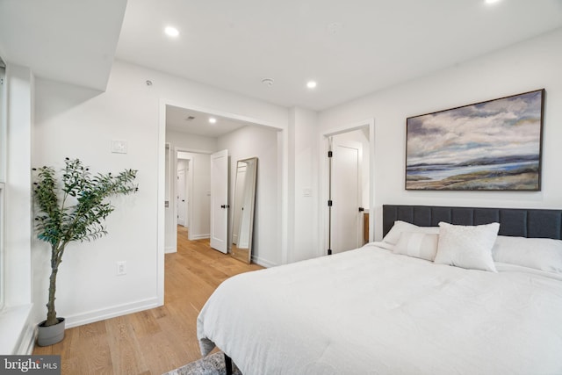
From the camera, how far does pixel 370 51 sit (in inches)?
90.8

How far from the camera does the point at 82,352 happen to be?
1878 mm

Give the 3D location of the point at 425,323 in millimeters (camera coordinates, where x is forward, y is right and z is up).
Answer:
(1039, 600, -565)

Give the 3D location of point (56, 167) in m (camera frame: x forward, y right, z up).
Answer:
(2.17, -1.95, 0.18)

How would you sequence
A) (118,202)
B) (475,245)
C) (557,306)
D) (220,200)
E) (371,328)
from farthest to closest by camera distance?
1. (220,200)
2. (118,202)
3. (475,245)
4. (557,306)
5. (371,328)

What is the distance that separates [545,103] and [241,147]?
13.8 feet

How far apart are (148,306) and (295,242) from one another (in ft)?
6.44

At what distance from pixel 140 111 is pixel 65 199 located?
1061mm

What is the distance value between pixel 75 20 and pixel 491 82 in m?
3.20

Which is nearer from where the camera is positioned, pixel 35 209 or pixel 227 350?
pixel 227 350

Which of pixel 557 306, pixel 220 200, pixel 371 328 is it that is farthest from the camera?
pixel 220 200

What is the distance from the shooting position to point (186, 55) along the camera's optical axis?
2.38m

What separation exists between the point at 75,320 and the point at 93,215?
974 mm

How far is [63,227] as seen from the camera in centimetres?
205

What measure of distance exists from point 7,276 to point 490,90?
4269mm

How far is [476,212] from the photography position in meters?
2.29

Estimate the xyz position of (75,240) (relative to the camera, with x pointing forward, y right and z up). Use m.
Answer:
(2.16, -1.78, -0.46)

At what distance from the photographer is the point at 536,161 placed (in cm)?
202

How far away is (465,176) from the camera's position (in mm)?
2406

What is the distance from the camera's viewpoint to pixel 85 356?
1.83 metres

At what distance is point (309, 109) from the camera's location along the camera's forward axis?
389cm

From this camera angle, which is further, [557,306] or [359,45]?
[359,45]

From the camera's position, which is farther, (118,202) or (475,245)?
(118,202)
